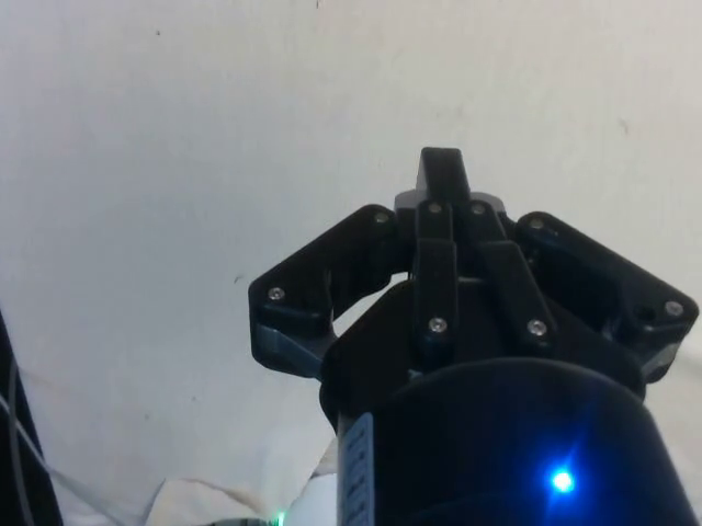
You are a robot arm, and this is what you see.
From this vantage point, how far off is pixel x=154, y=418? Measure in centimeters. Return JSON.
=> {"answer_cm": 71.7}
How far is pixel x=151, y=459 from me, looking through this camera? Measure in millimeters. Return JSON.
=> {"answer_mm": 757}
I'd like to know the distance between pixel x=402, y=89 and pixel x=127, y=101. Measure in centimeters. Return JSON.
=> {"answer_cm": 20.8}
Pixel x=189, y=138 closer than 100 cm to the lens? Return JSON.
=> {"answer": true}
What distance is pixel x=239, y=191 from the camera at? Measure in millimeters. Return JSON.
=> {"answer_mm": 556}
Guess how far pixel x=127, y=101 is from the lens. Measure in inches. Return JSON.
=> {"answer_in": 20.1}
